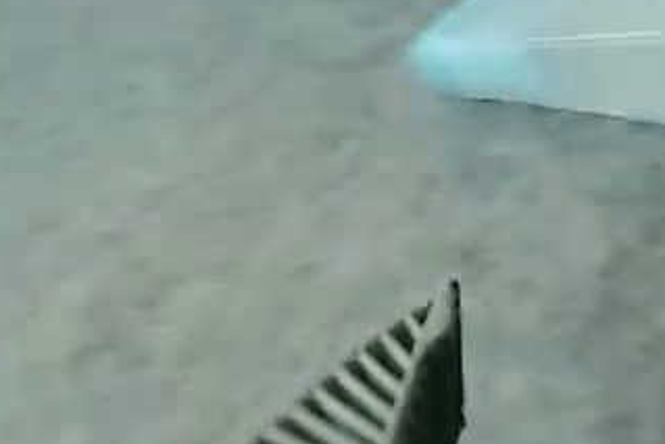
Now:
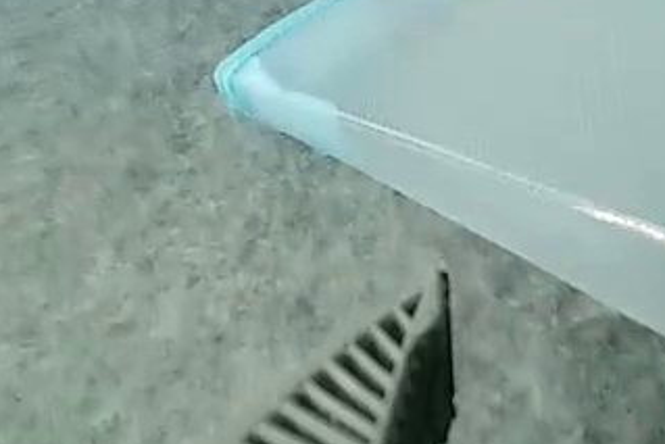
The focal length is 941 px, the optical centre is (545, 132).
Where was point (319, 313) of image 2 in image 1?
[486, 257]
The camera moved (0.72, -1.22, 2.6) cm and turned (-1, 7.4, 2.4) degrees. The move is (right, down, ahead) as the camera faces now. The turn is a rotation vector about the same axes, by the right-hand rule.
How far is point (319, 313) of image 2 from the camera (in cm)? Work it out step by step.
Same point in image 1: (486, 257)
Lens distortion: small
Without the rotation = (486, 257) rotated by (1, -7.4, -2.4) degrees = (368, 247)
Disparity in y = 247 - 313 = -66 px
Pixels from centre = 247 - 132 = 115 px
Depth = (focal length × move down - pixels from centre × move ahead) / disparity = (941 × (-1.22) - 115 × 2.6) / (-66) = (-1148.02 - 299) / (-66) = -1447.02 / (-66) = 21.9 cm
